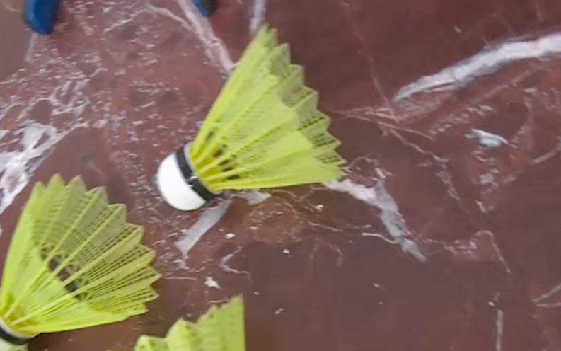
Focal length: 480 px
<question>Distance of the surface at (463,214) from the lens? Report lengths in inches. Number only.</question>
<answer>8.0</answer>
<question>I need the actual distance from the surface at (382,56) to the surface at (463,214), not the on-screen one. Report lengths in inches. Number only.</question>
<answer>3.3</answer>
<question>Report the depth value at the surface at (295,157). Report lengths in inches. Number only.</question>
<answer>7.3</answer>
<question>Quick one: depth of the surface at (211,131)? Report lengths in inches. Number only.</question>
<answer>8.0</answer>
